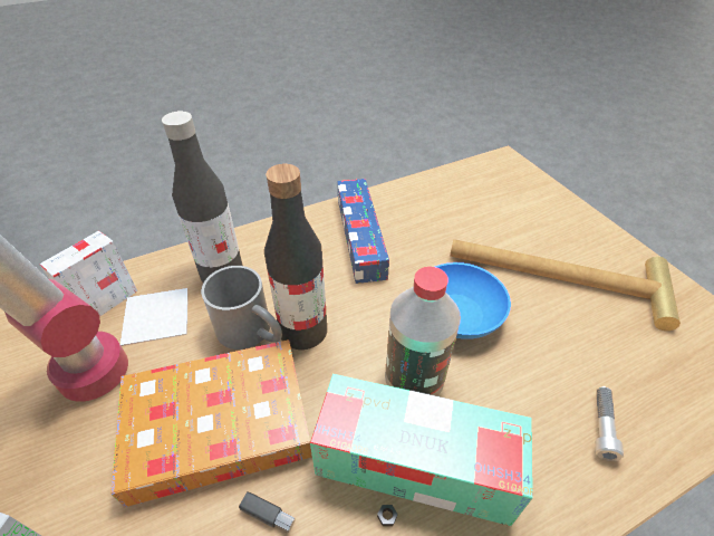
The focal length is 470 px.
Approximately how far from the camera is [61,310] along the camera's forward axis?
43.5cm

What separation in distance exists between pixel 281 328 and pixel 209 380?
9.9cm

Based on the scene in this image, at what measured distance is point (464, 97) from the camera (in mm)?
2563

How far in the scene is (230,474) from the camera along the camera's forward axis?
17.69 inches

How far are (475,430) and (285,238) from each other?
0.25m

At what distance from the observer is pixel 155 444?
0.45 m

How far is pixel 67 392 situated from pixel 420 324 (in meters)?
0.38

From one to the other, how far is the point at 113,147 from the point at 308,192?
3.287 feet

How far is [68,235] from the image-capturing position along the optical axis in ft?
5.79

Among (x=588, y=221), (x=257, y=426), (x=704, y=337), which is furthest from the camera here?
(x=588, y=221)

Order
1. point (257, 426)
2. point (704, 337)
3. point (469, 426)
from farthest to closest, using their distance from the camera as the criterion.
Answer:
1. point (704, 337)
2. point (257, 426)
3. point (469, 426)

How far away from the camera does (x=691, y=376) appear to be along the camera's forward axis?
0.54 m

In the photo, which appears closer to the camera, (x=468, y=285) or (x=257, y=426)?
(x=257, y=426)

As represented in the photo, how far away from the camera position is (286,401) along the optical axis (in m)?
0.48

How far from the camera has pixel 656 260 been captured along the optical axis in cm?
63.5

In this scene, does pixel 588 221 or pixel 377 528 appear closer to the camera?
pixel 377 528

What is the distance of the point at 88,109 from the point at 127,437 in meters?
2.53

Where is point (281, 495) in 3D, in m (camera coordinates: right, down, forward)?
(-0.072, 0.217, 0.446)

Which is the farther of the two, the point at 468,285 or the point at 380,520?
the point at 468,285

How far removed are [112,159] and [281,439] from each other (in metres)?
2.08

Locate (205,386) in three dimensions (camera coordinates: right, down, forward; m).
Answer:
(-0.158, 0.124, 0.488)

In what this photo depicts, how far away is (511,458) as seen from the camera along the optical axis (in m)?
0.40

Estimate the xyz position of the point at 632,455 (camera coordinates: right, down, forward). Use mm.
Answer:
(279, 189, 474)
